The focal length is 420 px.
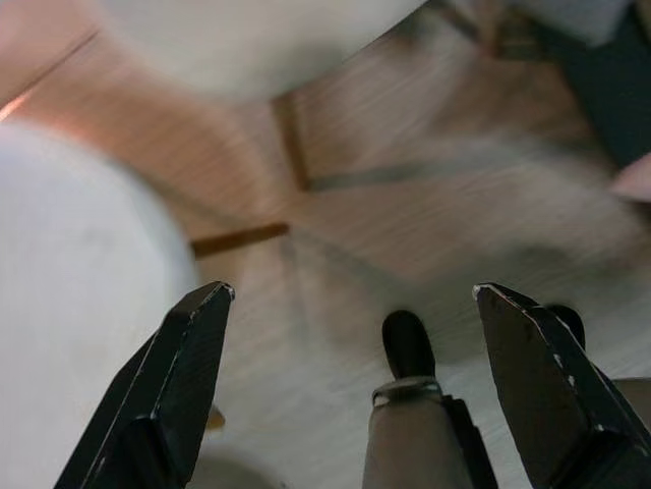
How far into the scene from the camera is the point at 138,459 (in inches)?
2.63

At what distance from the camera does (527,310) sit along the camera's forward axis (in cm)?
8.8

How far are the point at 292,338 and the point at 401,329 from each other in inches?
6.78

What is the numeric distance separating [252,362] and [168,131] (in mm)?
471

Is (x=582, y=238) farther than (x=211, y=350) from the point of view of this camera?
Yes

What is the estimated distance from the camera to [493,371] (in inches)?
3.94

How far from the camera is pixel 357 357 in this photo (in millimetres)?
647

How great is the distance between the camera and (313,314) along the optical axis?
656mm

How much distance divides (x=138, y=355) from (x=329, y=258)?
0.577 metres

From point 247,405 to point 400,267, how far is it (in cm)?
33.3

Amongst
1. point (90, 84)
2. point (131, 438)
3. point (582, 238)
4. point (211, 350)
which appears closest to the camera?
point (131, 438)

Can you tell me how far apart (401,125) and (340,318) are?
0.319 metres

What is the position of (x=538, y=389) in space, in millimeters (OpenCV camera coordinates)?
(40, 28, 79)

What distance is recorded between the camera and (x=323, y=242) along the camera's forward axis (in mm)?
654

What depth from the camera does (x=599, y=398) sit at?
0.221ft

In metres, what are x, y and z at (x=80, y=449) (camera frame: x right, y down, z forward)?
(-0.037, 0.031, 0.062)

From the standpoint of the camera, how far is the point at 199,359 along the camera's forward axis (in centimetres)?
8.4

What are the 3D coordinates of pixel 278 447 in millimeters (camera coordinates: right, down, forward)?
(-82, 329, 666)

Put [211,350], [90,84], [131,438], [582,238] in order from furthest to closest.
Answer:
1. [90,84]
2. [582,238]
3. [211,350]
4. [131,438]

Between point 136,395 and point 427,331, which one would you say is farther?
point 427,331

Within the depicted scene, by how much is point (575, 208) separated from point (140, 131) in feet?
2.602

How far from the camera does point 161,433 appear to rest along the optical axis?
68 mm

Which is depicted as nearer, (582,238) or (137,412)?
(137,412)
